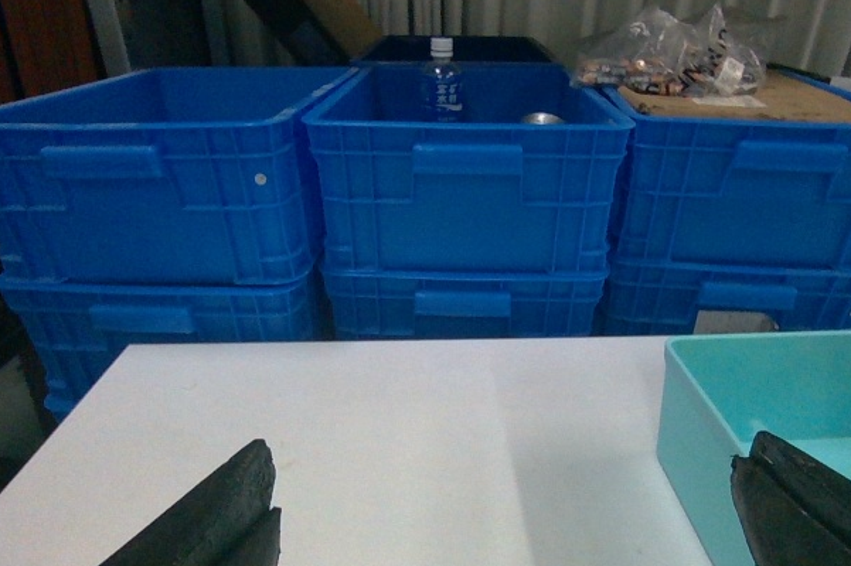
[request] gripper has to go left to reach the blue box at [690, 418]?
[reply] no
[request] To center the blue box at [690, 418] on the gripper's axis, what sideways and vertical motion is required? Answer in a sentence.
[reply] The in-plane displacement from the gripper axis to the blue box at [690, 418] amounts to 5.5 in to the right and 6.9 in down.
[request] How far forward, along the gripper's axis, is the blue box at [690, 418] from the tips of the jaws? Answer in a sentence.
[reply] The gripper's remaining advance to be level with the blue box at [690, 418] is 8.4 in.
